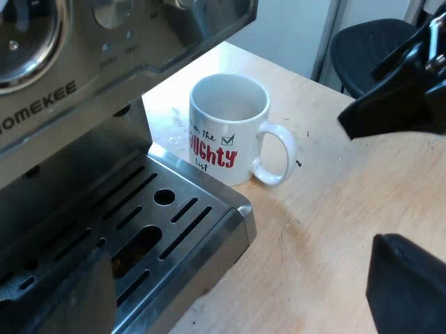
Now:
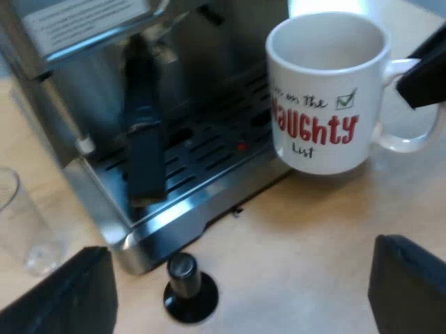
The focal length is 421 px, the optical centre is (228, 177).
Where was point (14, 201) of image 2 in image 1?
out of view
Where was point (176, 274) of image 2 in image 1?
out of view
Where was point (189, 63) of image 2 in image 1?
out of view
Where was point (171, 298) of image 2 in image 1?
out of view
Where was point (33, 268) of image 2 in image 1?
out of view
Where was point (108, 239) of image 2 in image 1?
out of view
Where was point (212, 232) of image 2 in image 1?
out of view
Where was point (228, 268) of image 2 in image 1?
out of view
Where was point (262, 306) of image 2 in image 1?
out of view
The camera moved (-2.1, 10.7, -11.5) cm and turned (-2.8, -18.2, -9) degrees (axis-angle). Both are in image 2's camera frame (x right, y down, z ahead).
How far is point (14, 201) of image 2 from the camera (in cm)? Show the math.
Same point in image 1: out of view, so can't triangulate
Depth ≈ 33.2 cm
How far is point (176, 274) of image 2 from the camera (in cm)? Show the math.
Same point in image 1: out of view, so can't triangulate
Depth ≈ 32.8 cm
